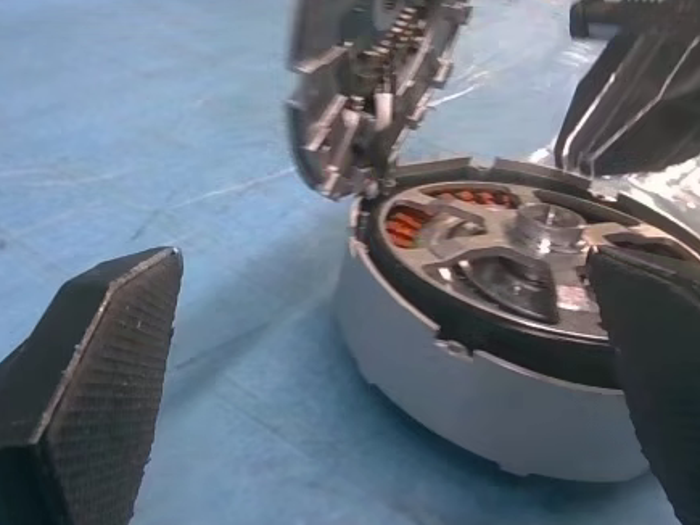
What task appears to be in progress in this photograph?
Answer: A round motor-like device appears to be undergoing assembly or disassembly with grippers.
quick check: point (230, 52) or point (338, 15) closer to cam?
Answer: point (338, 15)
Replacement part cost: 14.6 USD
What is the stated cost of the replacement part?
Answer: 14.6 USD
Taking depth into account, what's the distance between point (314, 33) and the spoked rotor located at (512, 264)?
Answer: 62 mm
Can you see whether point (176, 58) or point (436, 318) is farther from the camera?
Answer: point (176, 58)
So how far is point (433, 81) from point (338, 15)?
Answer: 42 mm
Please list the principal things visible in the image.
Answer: Black gripper fingers, round motor-like device, raised metal part, blue surface
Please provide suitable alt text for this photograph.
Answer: Black gripper fingers are positioned around an open, round motor-like device on a blue surface.
